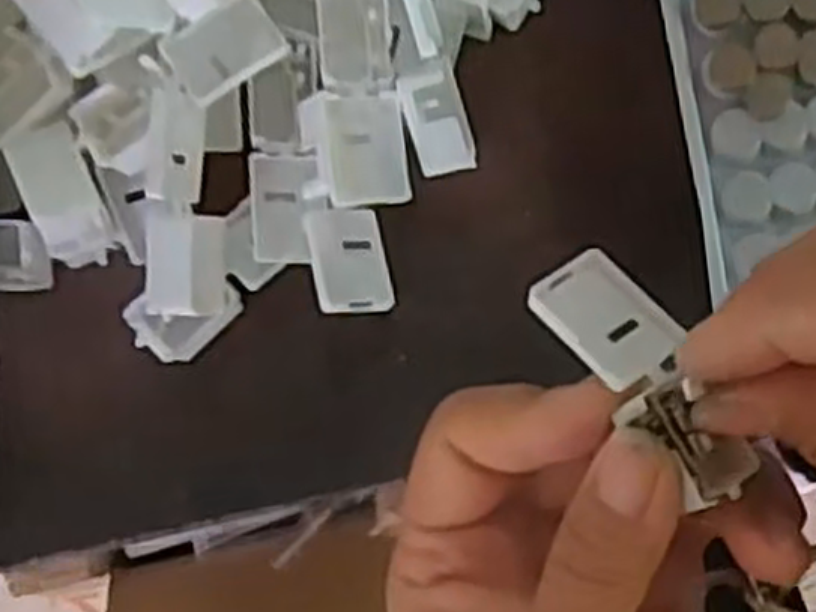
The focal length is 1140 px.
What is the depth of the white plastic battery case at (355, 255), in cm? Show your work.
Opposite edges: (335, 207), (360, 315)
Actual size ≈ 2.8 cm
Size in pixels = √((360 - 335)² + (315 - 207)²) = 111 px
Depth = focal length × actual size / size in pixels = 1140 × 2.8 / 111 = 28.8 cm
